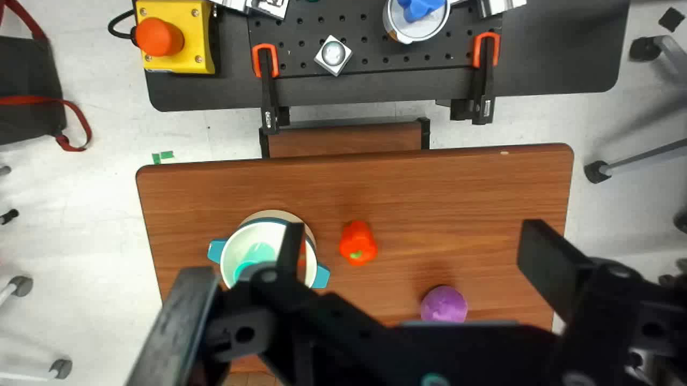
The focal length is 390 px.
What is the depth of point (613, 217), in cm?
140.6
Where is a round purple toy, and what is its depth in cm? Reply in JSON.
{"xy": [444, 304], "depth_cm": 55.3}
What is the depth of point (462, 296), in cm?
60.5
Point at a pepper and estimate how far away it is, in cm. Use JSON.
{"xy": [356, 245], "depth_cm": 50.8}
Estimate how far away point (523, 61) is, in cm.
50.0
